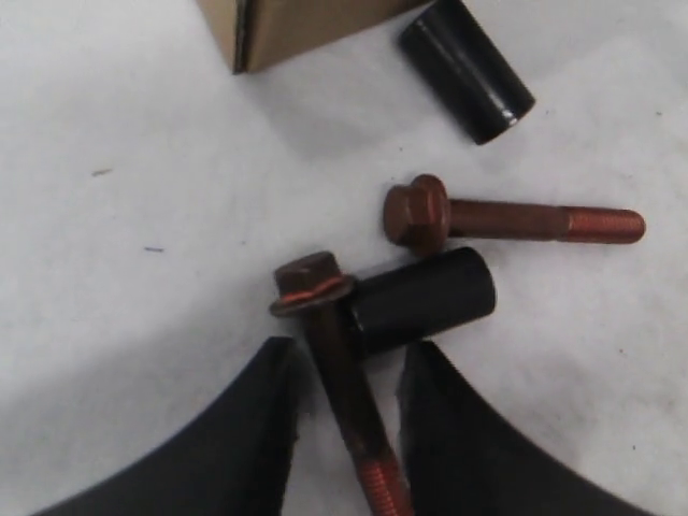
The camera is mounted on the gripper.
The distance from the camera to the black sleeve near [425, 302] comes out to 4.7 inches.
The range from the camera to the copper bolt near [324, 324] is 4.5 inches.
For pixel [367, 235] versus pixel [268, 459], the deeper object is pixel [367, 235].
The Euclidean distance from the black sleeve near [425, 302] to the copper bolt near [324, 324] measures 0.9 inches.
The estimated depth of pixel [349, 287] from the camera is 4.5 inches.
